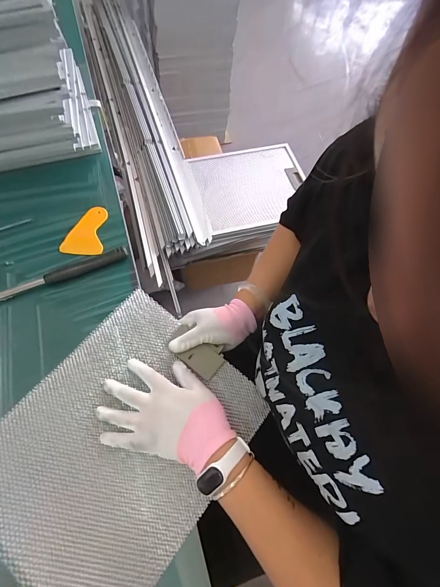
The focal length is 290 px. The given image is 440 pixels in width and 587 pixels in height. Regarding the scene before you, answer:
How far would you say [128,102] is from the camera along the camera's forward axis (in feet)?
2.925

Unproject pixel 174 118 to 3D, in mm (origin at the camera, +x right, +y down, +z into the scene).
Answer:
(-230, -880, 1469)

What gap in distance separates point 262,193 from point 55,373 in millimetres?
841

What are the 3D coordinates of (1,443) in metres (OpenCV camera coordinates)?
(-0.278, 0.191, 0.371)

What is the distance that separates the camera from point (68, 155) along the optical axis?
1.890 ft

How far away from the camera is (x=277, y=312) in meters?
0.332

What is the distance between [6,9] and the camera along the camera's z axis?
0.380 metres

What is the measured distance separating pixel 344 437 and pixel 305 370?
0.228 ft

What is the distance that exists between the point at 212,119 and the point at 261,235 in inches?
42.45

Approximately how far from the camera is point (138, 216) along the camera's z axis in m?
0.769

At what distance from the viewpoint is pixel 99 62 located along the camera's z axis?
3.237 ft

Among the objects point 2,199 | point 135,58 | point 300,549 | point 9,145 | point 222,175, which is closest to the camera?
point 300,549

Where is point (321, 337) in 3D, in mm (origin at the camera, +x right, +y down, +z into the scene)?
(106, 46, 304)

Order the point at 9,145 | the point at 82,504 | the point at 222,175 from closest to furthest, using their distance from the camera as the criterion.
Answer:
the point at 82,504
the point at 9,145
the point at 222,175

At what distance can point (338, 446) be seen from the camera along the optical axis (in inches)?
10.19

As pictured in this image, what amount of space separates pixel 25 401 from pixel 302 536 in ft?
1.242

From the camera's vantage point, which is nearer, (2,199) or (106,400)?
(106,400)

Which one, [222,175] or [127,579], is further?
[222,175]

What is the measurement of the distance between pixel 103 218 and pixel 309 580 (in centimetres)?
57.8

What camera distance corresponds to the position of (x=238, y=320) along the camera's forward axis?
0.435 meters

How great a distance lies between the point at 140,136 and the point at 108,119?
0.570 feet

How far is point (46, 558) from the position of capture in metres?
0.326

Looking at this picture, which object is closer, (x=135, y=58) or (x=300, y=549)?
(x=300, y=549)
